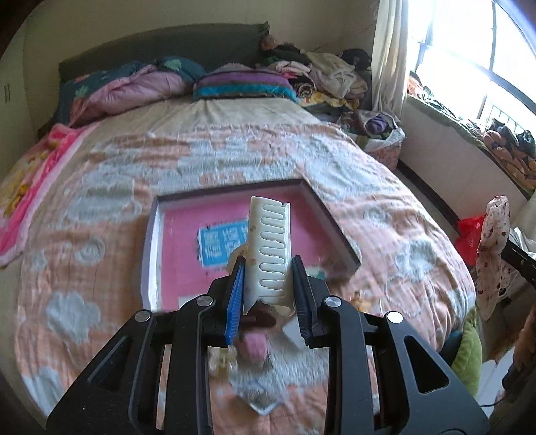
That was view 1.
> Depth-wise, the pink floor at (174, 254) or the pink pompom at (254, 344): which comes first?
the pink pompom
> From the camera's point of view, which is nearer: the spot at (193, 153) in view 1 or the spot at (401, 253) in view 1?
the spot at (401, 253) in view 1
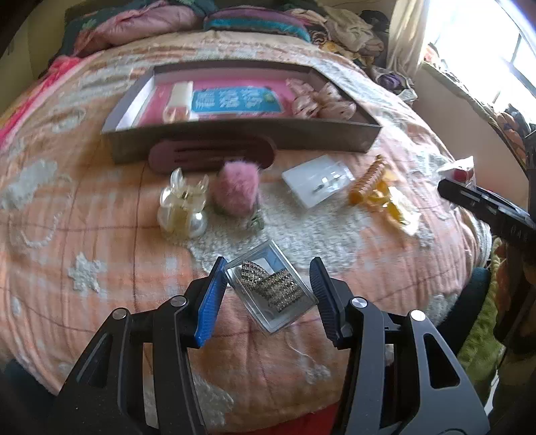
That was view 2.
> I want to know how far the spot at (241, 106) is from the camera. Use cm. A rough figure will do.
24 cm
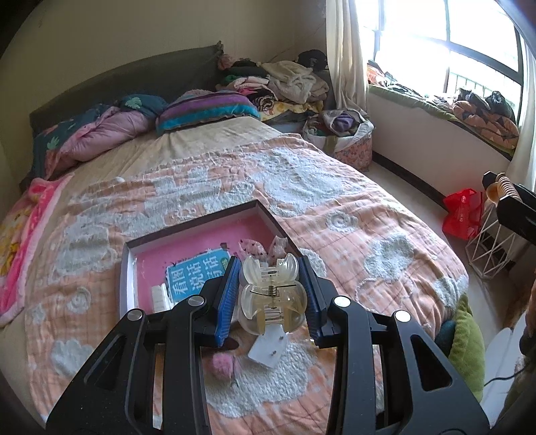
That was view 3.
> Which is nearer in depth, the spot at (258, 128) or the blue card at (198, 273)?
the blue card at (198, 273)
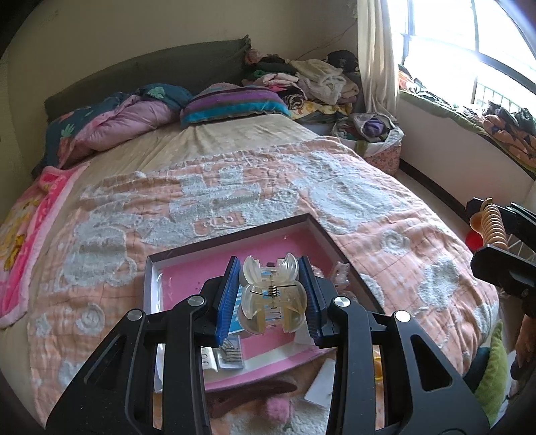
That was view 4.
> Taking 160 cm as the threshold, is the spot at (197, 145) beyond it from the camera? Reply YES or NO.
NO
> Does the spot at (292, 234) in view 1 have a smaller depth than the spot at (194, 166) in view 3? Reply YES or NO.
YES
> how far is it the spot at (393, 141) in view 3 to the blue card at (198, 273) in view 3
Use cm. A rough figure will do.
178 cm
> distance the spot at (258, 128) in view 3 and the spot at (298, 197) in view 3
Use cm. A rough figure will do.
59 cm
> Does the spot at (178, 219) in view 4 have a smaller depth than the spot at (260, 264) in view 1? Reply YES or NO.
NO
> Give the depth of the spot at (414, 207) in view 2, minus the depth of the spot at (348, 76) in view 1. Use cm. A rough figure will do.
-121 cm
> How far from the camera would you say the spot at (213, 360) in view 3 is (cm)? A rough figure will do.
20 cm
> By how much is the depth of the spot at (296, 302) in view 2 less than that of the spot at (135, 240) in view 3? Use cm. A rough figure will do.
26 cm
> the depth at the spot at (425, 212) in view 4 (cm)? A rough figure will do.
41 cm
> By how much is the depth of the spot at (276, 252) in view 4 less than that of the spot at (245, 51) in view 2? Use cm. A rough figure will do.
11 cm
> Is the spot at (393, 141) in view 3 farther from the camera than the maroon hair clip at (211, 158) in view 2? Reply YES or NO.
YES
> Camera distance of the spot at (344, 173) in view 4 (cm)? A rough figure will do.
56 cm
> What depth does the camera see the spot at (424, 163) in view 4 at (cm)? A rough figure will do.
132 cm
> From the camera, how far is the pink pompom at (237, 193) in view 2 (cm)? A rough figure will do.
14 cm
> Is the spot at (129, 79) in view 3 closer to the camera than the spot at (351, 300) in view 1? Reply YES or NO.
NO
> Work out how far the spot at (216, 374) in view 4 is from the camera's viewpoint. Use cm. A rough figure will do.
19 cm
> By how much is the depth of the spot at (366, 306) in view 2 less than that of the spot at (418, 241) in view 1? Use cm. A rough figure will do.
29 cm
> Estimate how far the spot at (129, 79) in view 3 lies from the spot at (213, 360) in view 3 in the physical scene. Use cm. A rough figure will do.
216 cm
